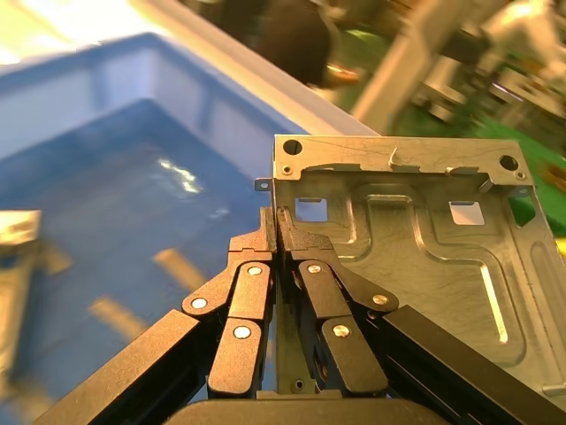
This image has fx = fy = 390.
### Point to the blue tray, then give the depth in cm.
98,114, 35.2 cm

